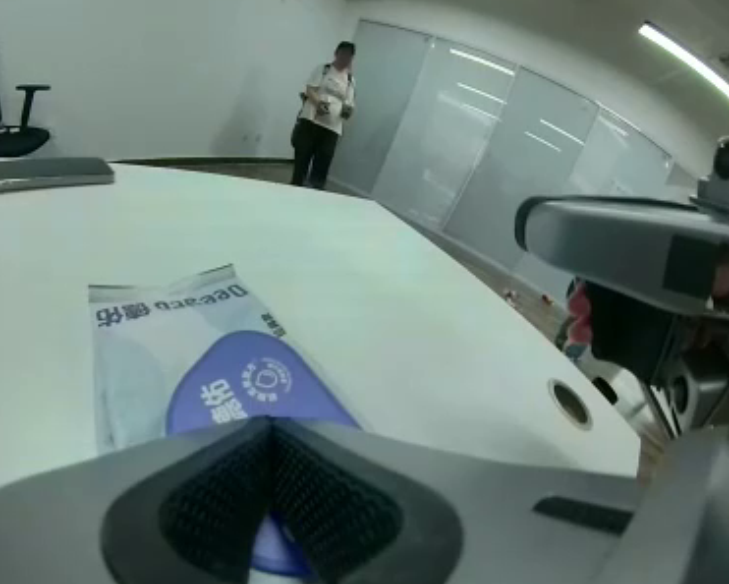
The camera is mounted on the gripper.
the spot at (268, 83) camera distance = 290.6 cm.
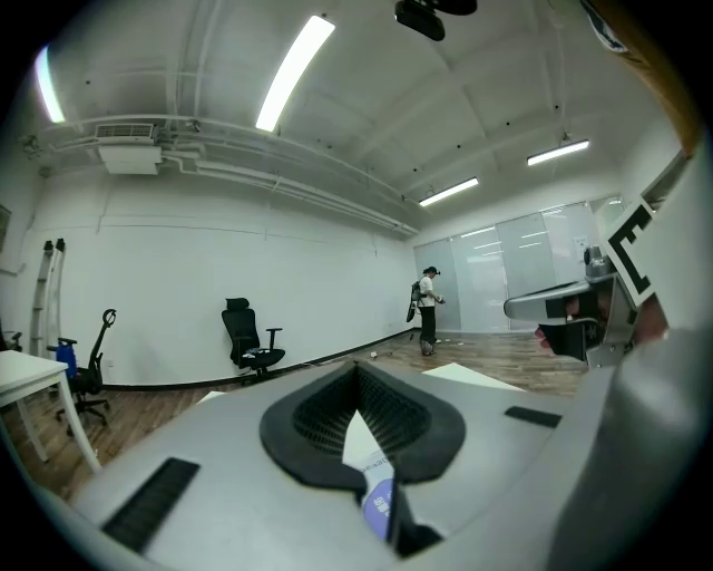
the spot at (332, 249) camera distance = 313.2 cm.
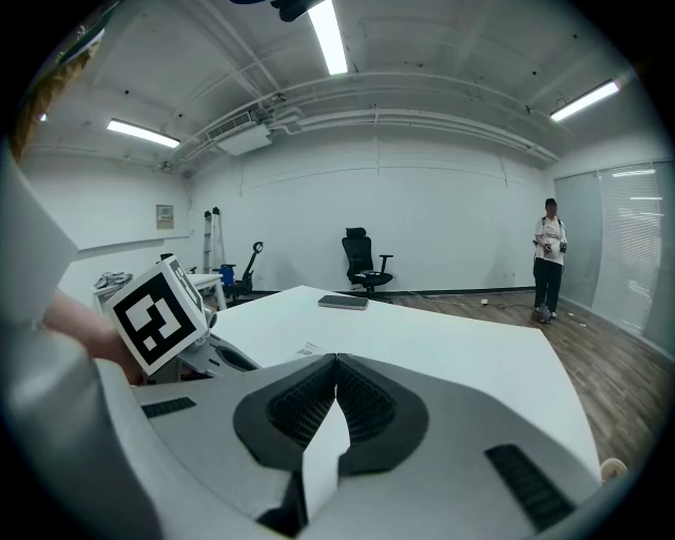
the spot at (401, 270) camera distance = 252.1 cm.
